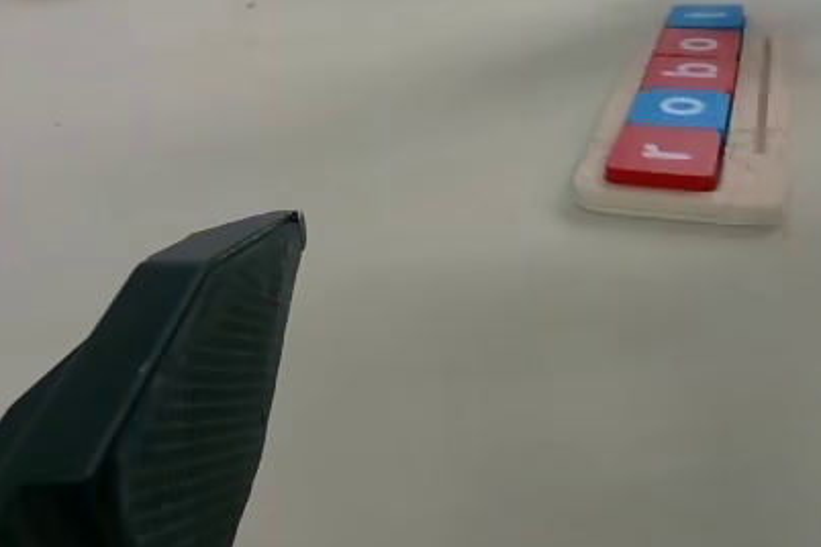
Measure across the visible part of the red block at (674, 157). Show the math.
True size ≈ 3.3 cm
Opposite edges: (611, 152), (721, 162)
Apparent size = √((721 − 611)² + (162 − 152)²) = 110 px
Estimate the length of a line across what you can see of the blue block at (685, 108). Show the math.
True size ≈ 3.2 cm
Opposite edges: (634, 105), (730, 112)
Apparent size = √((730 − 634)² + (112 − 105)²) = 96 px
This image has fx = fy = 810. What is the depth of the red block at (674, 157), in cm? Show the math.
Distance from the camera = focal length × true size ÷ apparent size = 810 × 3.3 ÷ 110 = 24.3 cm
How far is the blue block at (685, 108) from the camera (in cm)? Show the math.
Distance from the camera = focal length × true size ÷ apparent size = 810 × 3.2 ÷ 96 = 27.0 cm
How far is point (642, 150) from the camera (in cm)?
24.8
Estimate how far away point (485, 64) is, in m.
0.349
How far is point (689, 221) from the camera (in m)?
0.235
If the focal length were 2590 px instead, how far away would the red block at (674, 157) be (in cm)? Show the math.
Distance from the camera = focal length × true size ÷ apparent size = 2590 × 3.3 ÷ 110 = 77.7 cm
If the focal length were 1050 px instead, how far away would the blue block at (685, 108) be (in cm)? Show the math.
Distance from the camera = focal length × true size ÷ apparent size = 1050 × 3.2 ÷ 96 = 35.0 cm
